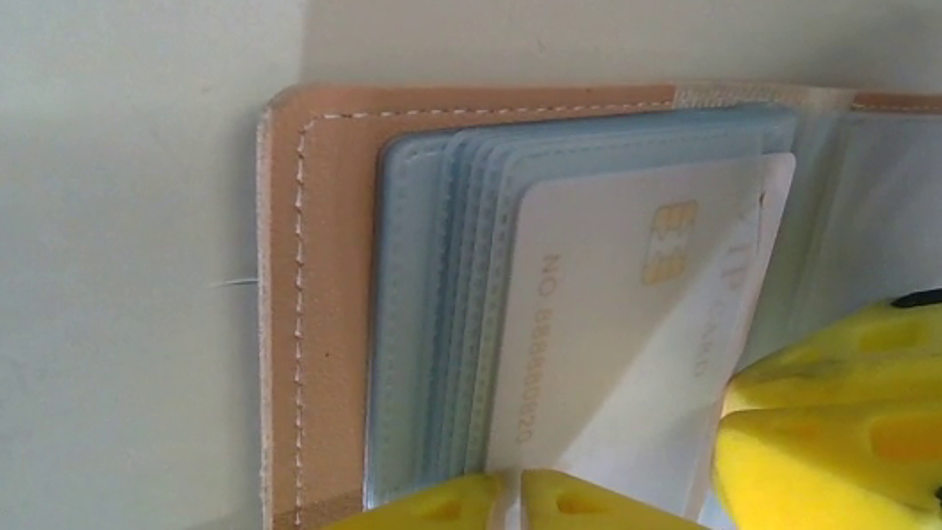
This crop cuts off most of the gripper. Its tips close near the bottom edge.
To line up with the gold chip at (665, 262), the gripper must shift right.
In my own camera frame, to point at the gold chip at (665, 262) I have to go up.
